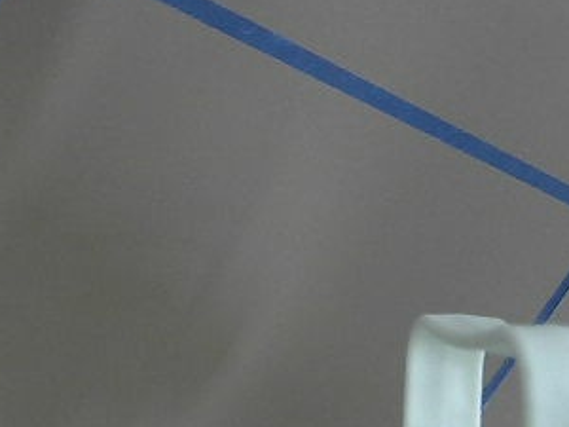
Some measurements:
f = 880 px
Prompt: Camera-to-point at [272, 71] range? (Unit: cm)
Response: 40.4 centimetres

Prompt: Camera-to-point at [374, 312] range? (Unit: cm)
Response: 50.4 centimetres

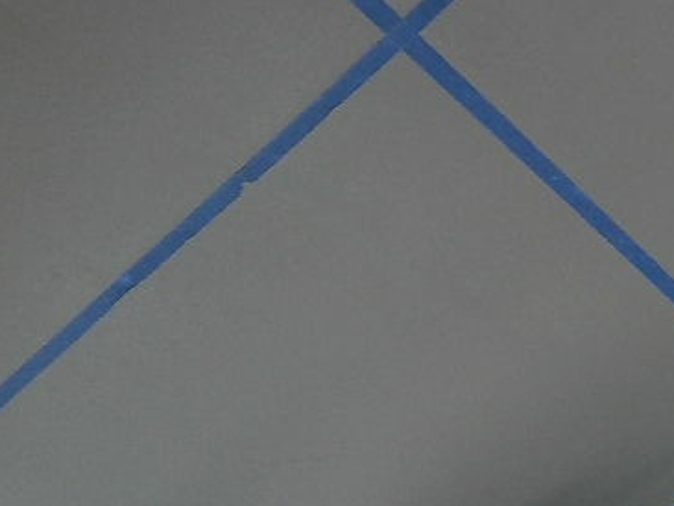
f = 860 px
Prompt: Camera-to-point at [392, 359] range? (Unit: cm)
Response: 47.6 centimetres

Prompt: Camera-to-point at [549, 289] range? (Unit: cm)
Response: 45.1 centimetres

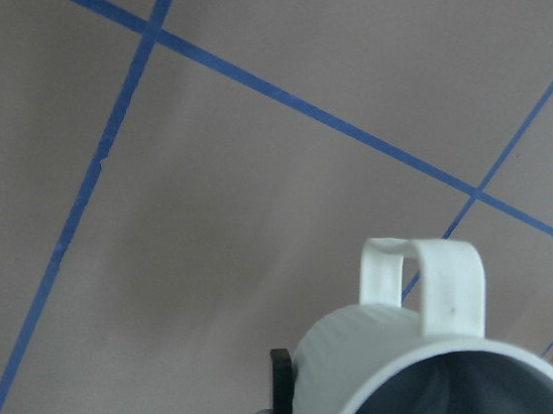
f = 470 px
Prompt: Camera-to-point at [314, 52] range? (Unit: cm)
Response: 38.1 centimetres

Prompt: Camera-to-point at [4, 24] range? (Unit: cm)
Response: 29.1 centimetres

